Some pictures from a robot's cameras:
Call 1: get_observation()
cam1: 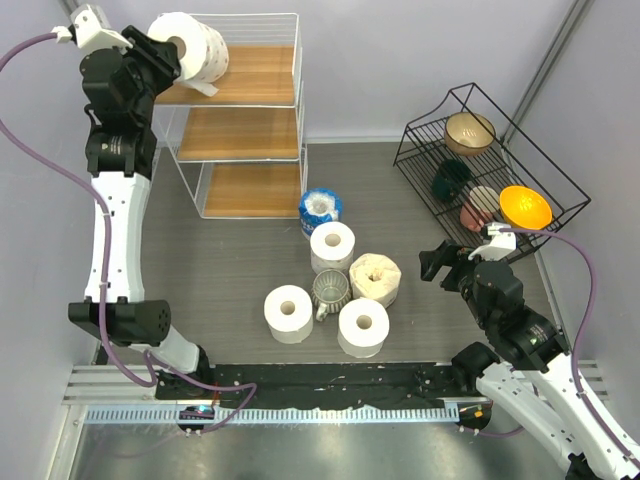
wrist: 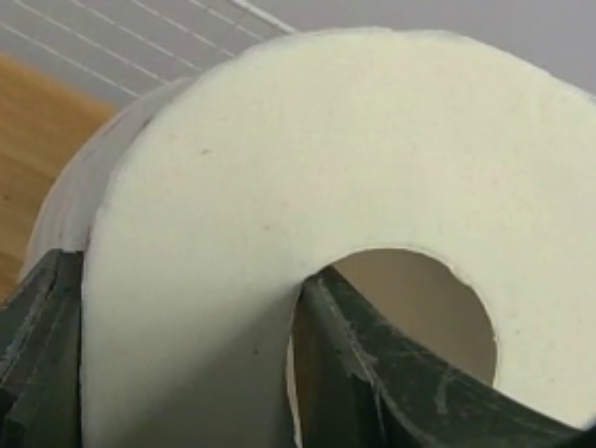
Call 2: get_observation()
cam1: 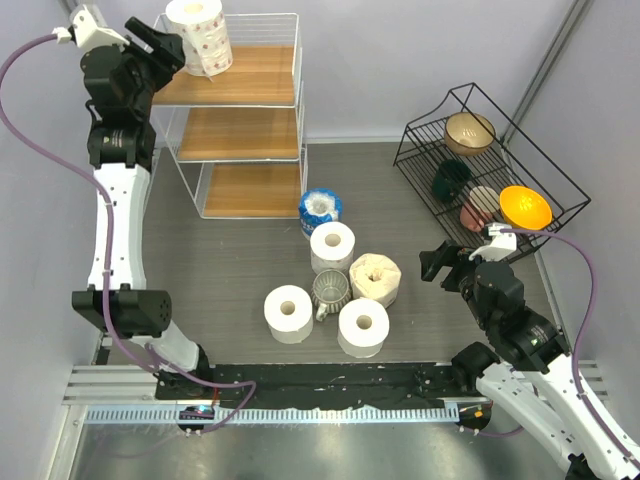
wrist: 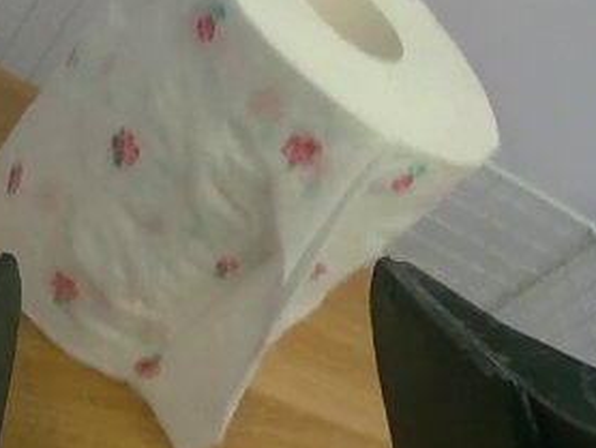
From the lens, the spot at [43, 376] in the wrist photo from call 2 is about 22.7 centimetres away.
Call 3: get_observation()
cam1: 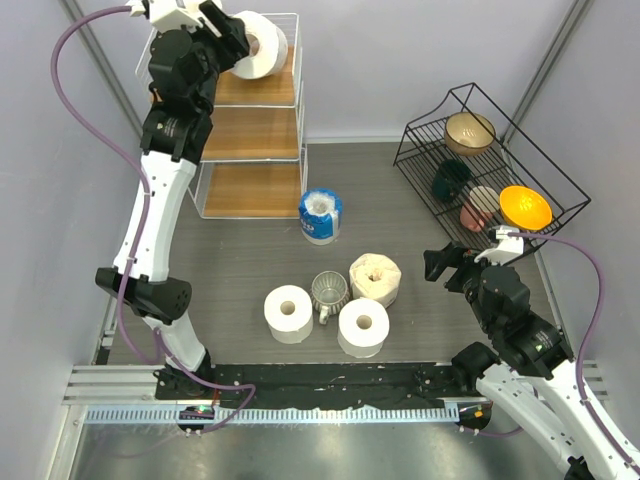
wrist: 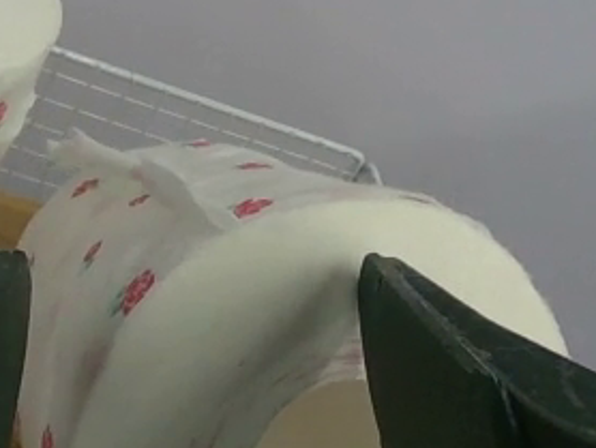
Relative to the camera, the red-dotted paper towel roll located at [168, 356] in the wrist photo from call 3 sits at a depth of 14.4 centimetres.
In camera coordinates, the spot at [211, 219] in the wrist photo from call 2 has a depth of 20.3 centimetres.
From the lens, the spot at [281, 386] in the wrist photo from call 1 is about 12.9 centimetres away.
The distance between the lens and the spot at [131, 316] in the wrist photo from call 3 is 14.1 centimetres.
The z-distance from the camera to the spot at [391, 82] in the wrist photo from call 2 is 20.7 centimetres.
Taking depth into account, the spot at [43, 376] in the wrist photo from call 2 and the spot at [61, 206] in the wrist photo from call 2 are 4.8 centimetres apart.
